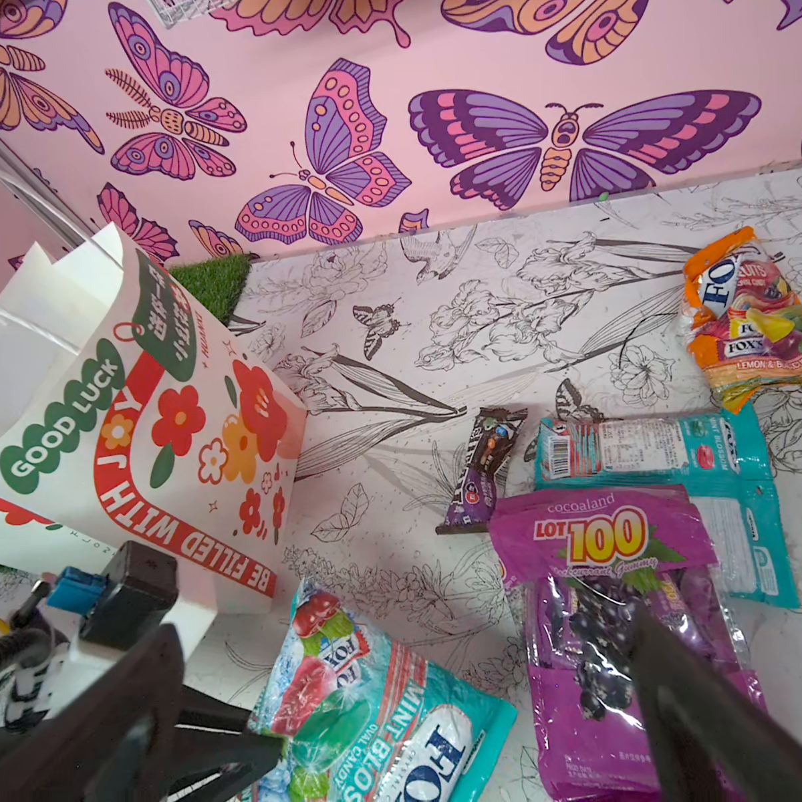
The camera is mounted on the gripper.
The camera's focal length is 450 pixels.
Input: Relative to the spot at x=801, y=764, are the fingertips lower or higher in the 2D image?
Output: In the 2D image, the fingertips appear higher than the spot at x=801, y=764.
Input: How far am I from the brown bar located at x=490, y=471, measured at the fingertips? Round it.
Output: Around 32cm, I'd say.
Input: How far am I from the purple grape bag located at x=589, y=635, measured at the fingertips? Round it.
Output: Around 23cm, I'd say.
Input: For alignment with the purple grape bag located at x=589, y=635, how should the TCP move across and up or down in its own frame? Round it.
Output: Go 11cm right and 16cm down.
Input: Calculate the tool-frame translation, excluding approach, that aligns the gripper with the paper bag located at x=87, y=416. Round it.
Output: It's 18cm left and 4cm down.
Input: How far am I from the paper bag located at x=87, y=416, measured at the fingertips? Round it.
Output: Around 25cm, I'd say.
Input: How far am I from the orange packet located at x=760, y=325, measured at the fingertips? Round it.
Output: Around 39cm, I'd say.
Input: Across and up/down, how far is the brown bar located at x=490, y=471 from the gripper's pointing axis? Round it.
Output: Move the gripper 7cm right and 15cm down.
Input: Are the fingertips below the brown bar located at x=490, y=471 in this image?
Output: Yes.
